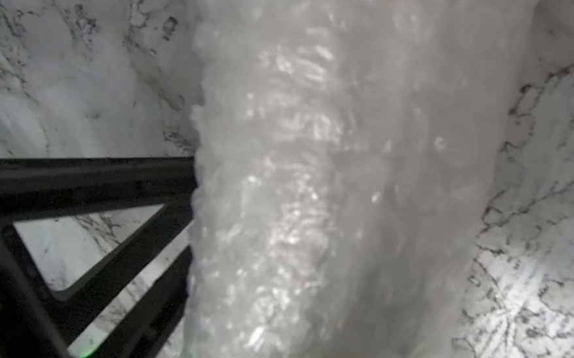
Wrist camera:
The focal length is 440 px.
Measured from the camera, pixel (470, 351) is 5.1 inches away.
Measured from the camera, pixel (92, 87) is 8.6 inches away.
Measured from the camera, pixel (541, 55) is 4.1 inches away.
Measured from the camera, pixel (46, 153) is 9.8 inches away.
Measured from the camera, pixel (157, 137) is 7.8 inches away.
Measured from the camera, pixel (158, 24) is 7.3 inches away.
